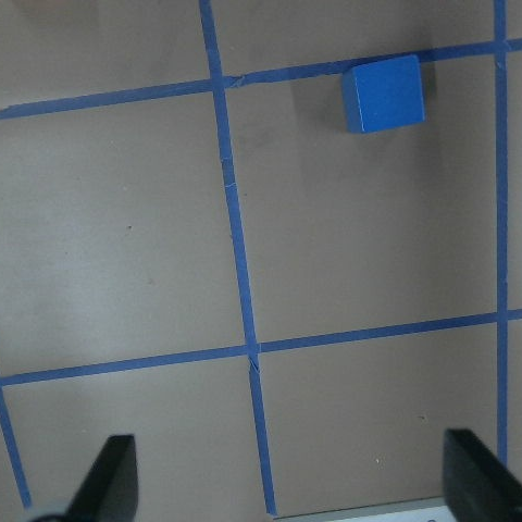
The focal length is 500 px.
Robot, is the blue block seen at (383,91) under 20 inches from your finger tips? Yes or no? yes
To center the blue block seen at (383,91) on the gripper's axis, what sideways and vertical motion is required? 3.5 inches right; 6.5 inches up
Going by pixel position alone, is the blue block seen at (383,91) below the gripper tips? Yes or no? no
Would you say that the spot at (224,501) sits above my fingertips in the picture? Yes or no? no
